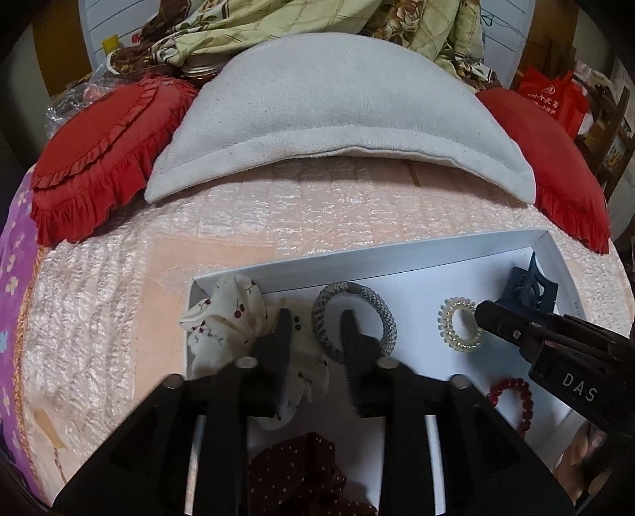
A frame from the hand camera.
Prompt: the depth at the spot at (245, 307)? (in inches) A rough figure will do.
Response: Roughly 5 in.

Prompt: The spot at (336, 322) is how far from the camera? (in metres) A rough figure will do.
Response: Roughly 0.15 m.

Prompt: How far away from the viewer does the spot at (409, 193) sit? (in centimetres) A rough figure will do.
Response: Roughly 22 cm.

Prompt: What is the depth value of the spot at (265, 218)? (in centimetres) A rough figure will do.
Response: Roughly 19 cm.

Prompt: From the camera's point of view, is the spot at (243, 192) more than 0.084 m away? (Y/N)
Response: Y.

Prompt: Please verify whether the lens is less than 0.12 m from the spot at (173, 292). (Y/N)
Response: N.

